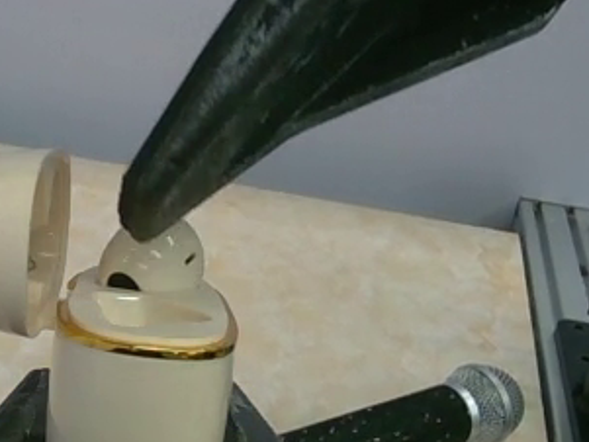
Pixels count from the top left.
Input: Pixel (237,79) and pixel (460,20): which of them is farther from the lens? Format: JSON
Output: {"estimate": "pixel (460,20)"}
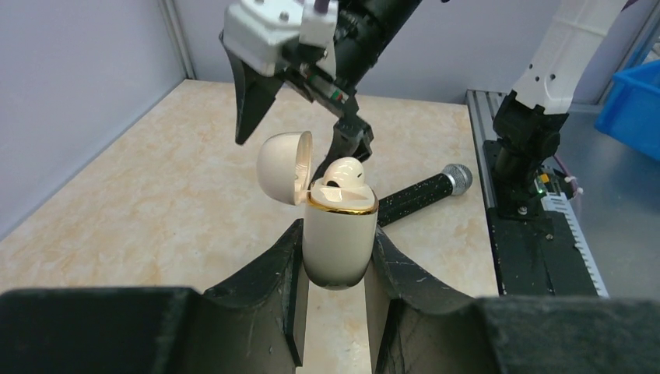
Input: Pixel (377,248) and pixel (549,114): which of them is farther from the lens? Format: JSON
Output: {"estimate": "pixel (549,114)"}
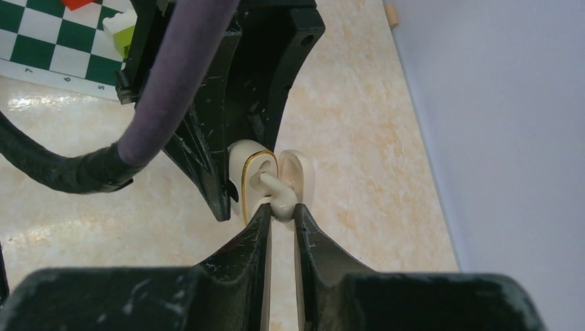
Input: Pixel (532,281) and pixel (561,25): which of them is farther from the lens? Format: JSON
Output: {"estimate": "pixel (532,281)"}
